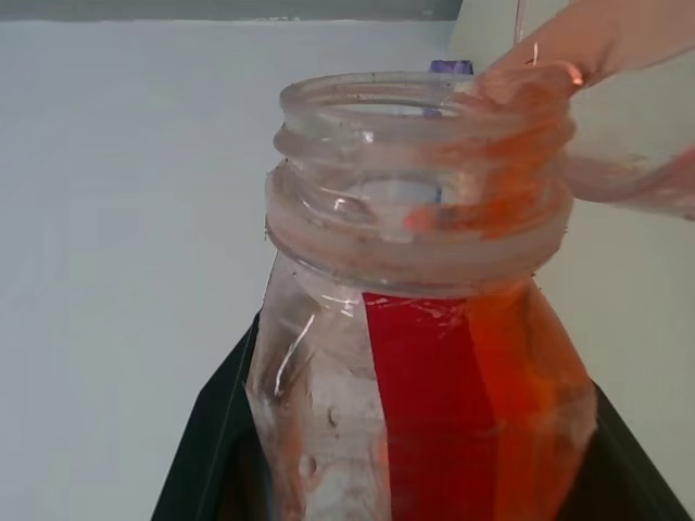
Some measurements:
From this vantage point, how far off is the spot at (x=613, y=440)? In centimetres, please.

roughly 6.9 cm

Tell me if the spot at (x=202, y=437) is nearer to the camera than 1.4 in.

no

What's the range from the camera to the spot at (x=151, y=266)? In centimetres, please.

roughly 53.5 cm

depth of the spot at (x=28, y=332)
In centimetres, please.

roughly 49.7 cm

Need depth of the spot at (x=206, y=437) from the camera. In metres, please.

roughly 0.062 m

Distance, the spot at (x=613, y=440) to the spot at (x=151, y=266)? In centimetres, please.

roughly 55.0 cm

